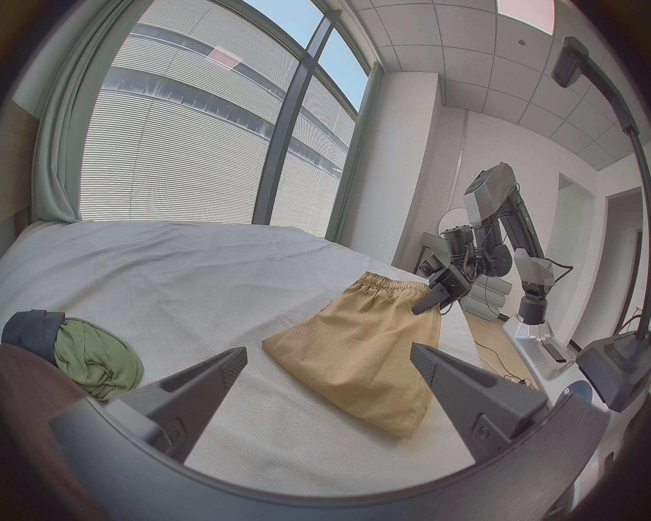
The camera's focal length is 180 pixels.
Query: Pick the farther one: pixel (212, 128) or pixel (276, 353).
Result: pixel (212, 128)
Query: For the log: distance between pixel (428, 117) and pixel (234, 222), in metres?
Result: 2.471
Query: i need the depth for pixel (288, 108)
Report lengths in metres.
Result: 1.182
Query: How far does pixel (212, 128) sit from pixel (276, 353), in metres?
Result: 1.380
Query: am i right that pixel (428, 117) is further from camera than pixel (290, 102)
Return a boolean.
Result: true
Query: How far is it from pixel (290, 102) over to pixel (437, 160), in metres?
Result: 2.202
